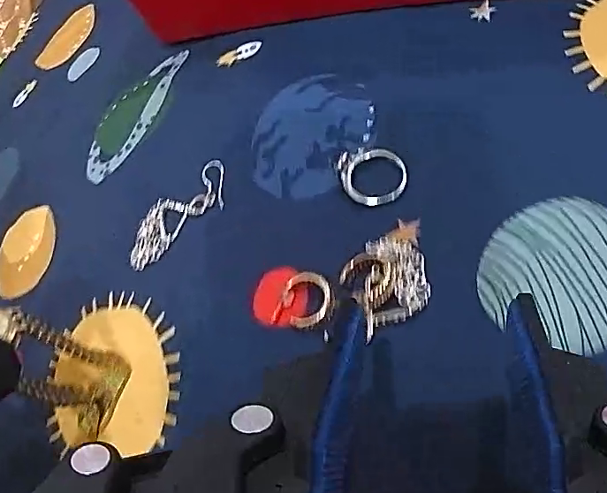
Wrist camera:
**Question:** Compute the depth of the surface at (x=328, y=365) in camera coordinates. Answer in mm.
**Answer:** 100 millimetres.

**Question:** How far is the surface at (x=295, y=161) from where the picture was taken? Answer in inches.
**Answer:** 7.6 inches.

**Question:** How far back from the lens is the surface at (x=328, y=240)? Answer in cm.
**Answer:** 17.6 centimetres.

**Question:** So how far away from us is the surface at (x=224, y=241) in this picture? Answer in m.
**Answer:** 0.193 metres.

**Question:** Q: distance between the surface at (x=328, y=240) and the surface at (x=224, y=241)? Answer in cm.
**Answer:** 4.0 centimetres.

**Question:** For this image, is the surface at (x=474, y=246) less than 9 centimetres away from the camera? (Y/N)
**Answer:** N.

